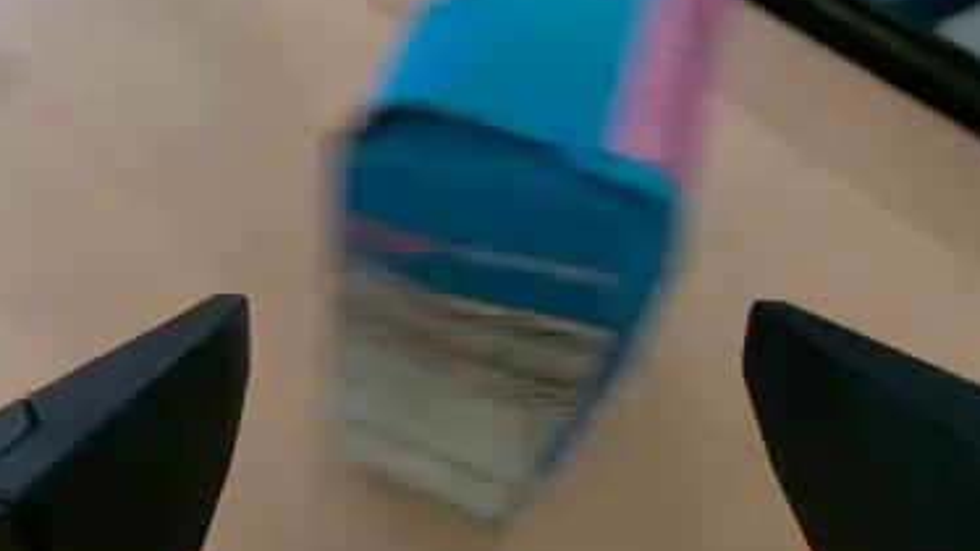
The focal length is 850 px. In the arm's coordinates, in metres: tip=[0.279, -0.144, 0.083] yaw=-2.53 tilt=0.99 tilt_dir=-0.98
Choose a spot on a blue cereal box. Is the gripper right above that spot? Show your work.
Blue cereal box: at (522, 148)
Spot straight below the gripper: (495, 334)
Error right in the image ≈ 0.000 m
Error up in the image ≈ 0.004 m
Image right, in the arm's axes = (cos(yaw), sin(yaw)) = (cos(-2.53), sin(-2.53)) = (-0.819, -0.574)
Image up, in the arm's axes = (-sin(yaw), cos(yaw)) = (0.574, -0.819)
Move = error right × image right + error up × image up = 0.000 × (-0.819, -0.574) + 0.004 × (0.574, -0.819) = (0.002, -0.003) m
Target = tip + move = (0.279, -0.144) + (0.002, -0.003) = (0.281, -0.147) m
Distance to move = √(0.002² + (-0.003)²) = 0.004 m
Lined up (within 0.02 m)? 0.004 < 0.02, so yes
